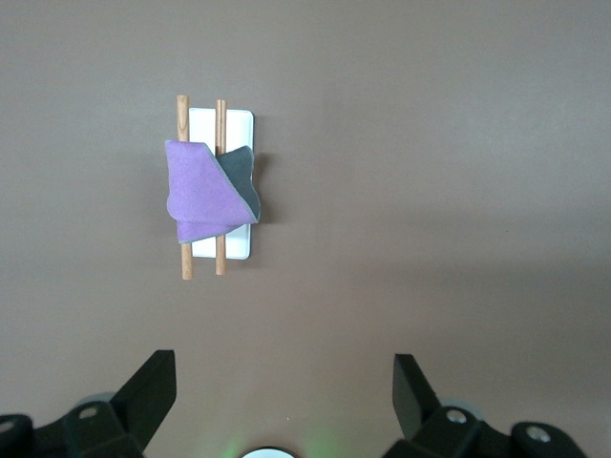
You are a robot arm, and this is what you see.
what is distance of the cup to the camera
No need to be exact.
I'd need a view that shows the cup, and this one doesn't.
What's the depth to the spot at <438, 381>? No need to be exact.
I'd estimate 0.66 m.
Ranking the spot at <252, 72> and the towel by distance from the camera, which comes out farther?
The spot at <252, 72> sits farther back.
Can you tell me which is farther away, the spot at <477, 421> or the spot at <316, 318>?
The spot at <316, 318> is the farther one.
